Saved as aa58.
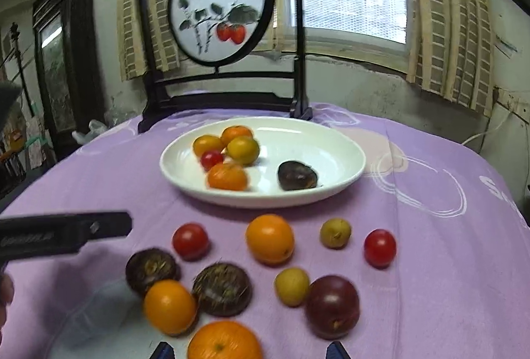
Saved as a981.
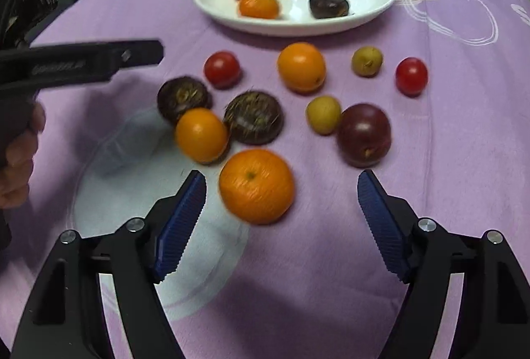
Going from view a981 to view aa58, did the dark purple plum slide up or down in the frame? down
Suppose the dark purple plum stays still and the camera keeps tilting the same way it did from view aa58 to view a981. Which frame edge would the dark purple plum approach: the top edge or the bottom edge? the top edge
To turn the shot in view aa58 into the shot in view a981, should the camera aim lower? yes
